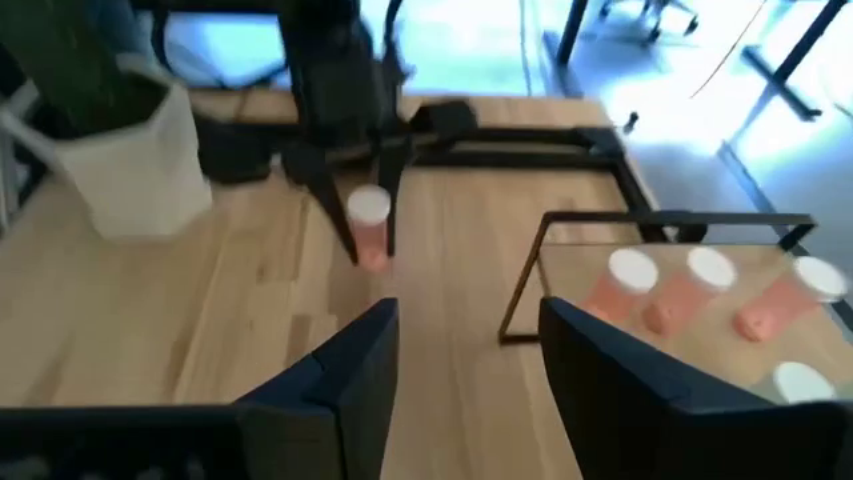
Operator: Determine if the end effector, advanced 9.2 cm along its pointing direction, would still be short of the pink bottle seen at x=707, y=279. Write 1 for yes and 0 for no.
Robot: 1
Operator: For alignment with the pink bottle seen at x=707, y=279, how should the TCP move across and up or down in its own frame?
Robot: 13.7 cm right, 4.6 cm down
